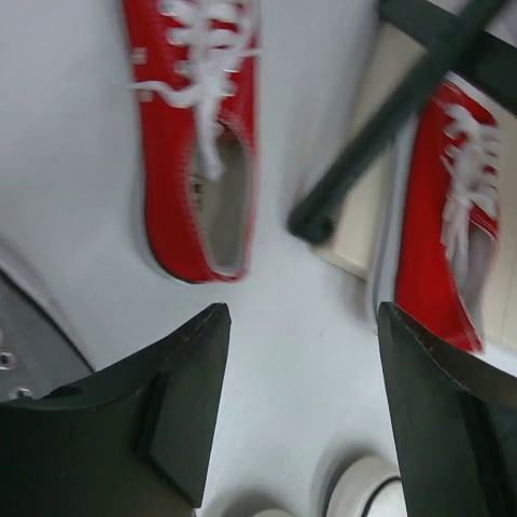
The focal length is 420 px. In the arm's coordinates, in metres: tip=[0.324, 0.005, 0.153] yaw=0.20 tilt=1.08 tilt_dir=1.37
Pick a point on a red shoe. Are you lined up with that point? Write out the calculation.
Red shoe: pixel (192, 45)
Going straight down, the gripper lands at: (175, 304)
Offset right in the image ~ -0.012 m (measured parallel to the ground, though from here the point appears right of the landing spot)
Offset up in the image ~ 0.135 m
Image right, in the arm's axes = (cos(yaw), sin(yaw)) = (cos(0.20), sin(0.20)) = (0.980, 0.199)
Image up, in the arm's axes = (-sin(yaw), cos(yaw)) = (-0.199, 0.980)
Move = offset right * image right + offset up * image up = -0.012 * (0.980, 0.199) + 0.135 * (-0.199, 0.980) = (-0.039, 0.130) m
New position = tip + move = (0.324, 0.005) + (-0.039, 0.130) = (0.285, 0.135) m
Length of the move = sqrt((-0.039)**2 + 0.130**2) = 0.136 m
Lined up (within 0.02 m)? 0.136 >= 0.02, so no
